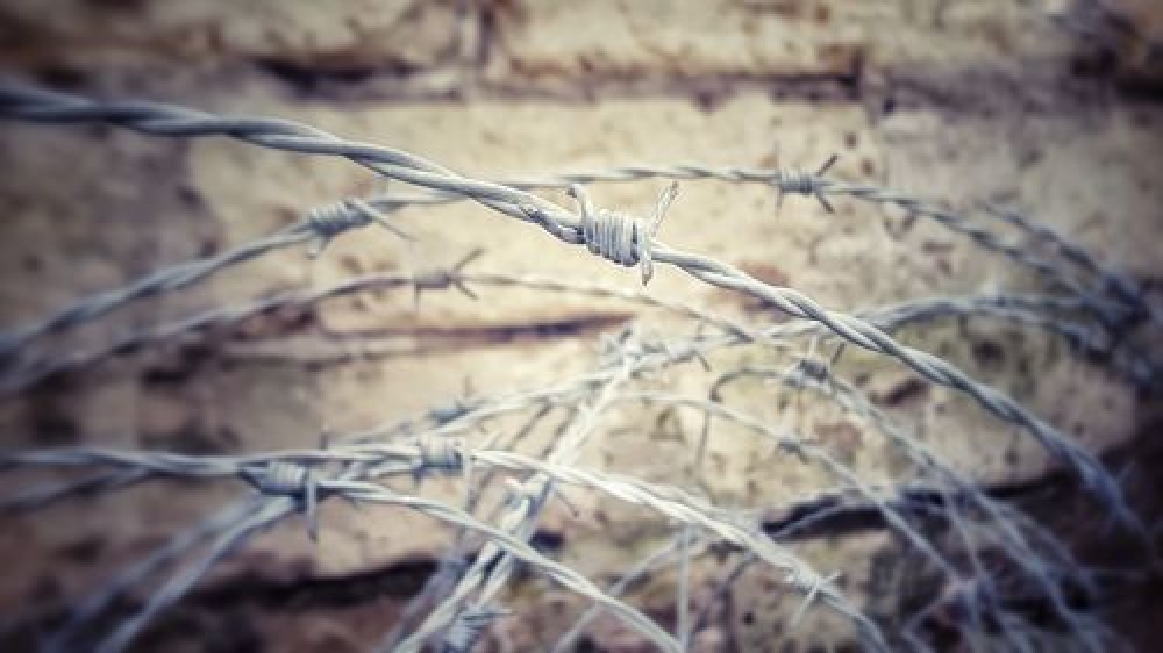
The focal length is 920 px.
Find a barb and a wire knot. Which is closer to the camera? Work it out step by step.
Barb: pixel (345, 221), depth ≈ 26.7 cm
Wire knot: pixel (622, 231), depth ≈ 18.8 cm
Comparison: 18.8 < 26.7
Closer to the camera: wire knot
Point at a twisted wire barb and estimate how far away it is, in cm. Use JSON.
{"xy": [289, 486], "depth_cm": 21.0}
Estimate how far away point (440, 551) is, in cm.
33.3
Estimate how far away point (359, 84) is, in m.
0.32
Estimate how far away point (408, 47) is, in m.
0.32
